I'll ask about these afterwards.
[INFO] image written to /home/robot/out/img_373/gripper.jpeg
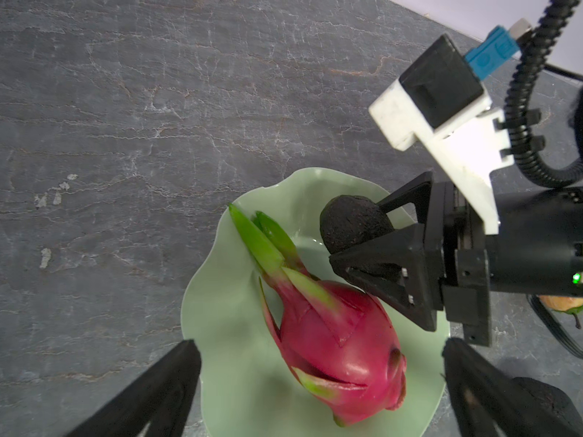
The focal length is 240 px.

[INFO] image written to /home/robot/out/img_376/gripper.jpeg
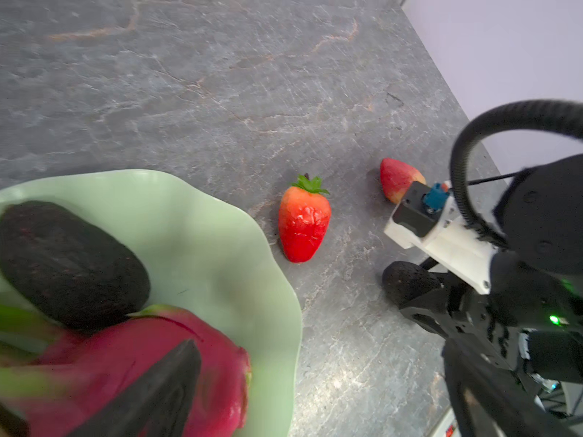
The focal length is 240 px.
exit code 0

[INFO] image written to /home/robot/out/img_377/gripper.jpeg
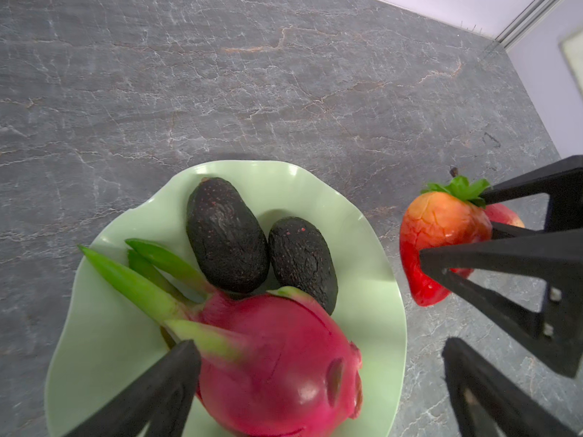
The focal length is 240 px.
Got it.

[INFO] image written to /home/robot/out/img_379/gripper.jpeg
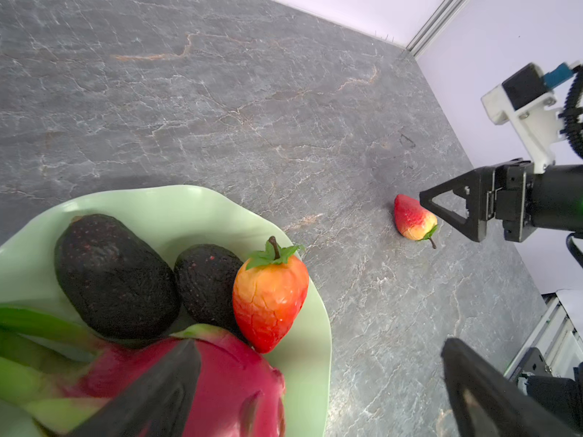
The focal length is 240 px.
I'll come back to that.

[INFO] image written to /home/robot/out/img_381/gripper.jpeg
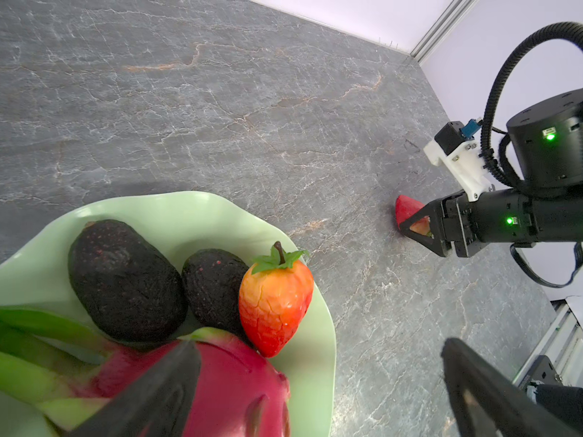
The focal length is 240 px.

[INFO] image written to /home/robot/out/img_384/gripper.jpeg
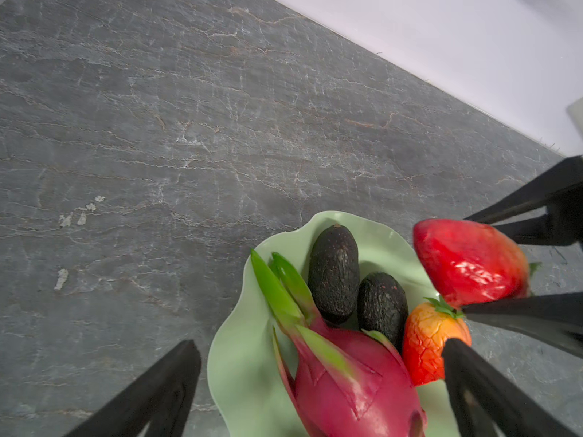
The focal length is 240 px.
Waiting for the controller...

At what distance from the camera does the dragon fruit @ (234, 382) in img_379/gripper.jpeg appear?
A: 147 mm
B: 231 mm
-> A
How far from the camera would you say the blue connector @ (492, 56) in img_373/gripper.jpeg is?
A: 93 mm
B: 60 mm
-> A
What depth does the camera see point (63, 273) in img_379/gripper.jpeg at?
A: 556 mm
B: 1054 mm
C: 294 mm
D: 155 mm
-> D
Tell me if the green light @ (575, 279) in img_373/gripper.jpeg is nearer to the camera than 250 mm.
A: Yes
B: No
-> A
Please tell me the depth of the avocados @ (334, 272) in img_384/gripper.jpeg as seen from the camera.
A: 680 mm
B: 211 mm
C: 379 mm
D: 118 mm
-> B
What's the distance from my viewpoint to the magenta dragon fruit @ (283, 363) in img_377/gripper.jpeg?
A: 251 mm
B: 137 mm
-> B
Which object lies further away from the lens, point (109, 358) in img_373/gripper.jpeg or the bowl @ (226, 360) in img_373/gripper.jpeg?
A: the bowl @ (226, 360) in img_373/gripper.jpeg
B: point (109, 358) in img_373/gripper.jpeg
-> B
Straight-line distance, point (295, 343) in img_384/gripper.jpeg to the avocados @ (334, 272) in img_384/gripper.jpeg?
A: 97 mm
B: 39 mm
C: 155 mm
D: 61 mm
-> D
